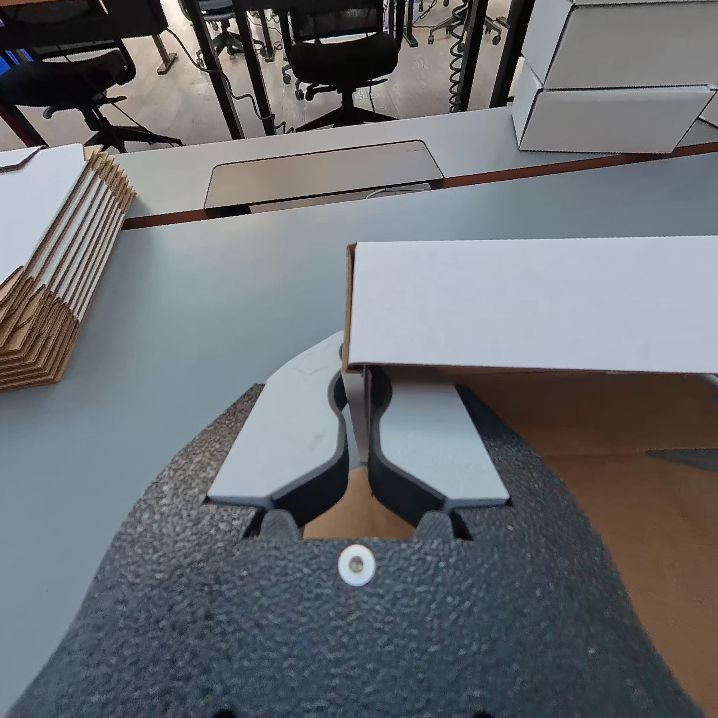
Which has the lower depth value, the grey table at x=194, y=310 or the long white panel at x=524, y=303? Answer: long white panel
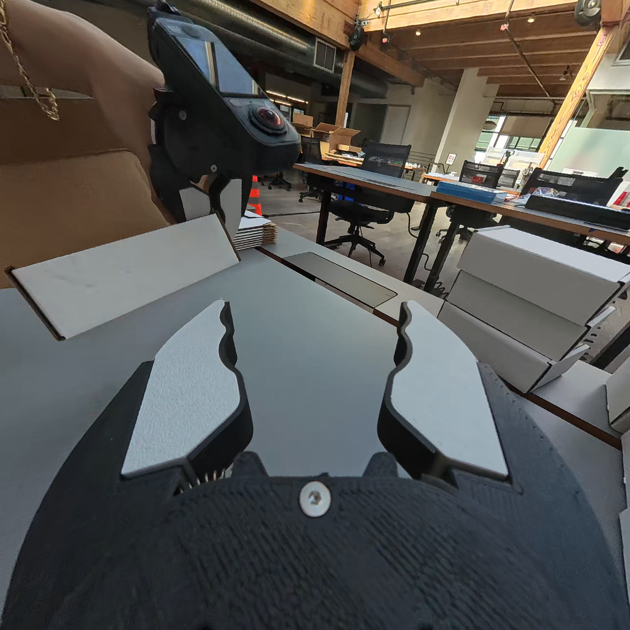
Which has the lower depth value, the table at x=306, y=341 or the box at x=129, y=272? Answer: box
